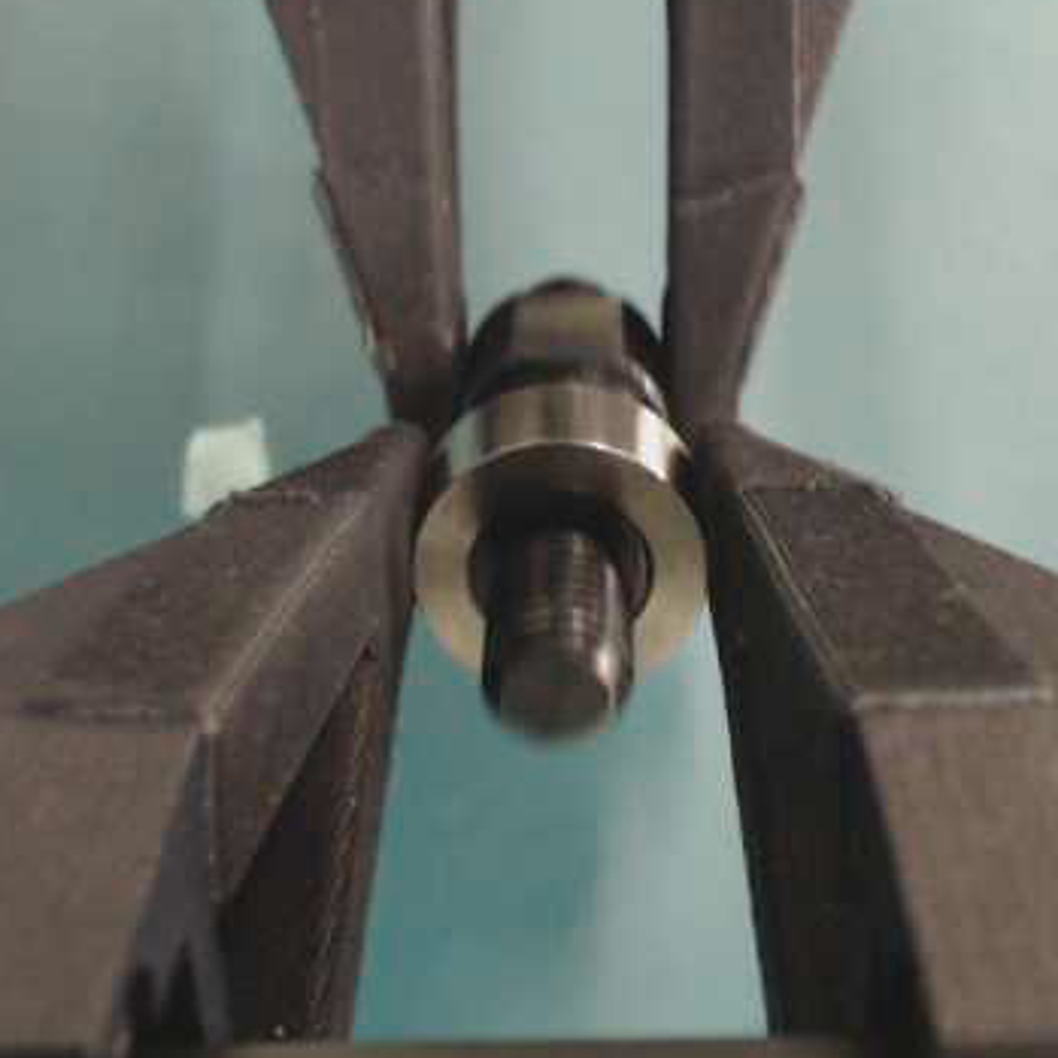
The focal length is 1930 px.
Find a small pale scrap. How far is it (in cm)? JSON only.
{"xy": [225, 462], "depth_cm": 27.6}
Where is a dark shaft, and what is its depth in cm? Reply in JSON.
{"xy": [559, 632], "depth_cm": 15.1}
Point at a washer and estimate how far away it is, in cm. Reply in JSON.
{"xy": [462, 544], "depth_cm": 16.3}
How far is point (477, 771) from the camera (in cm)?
25.4
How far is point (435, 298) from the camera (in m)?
0.17
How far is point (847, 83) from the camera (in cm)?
34.5
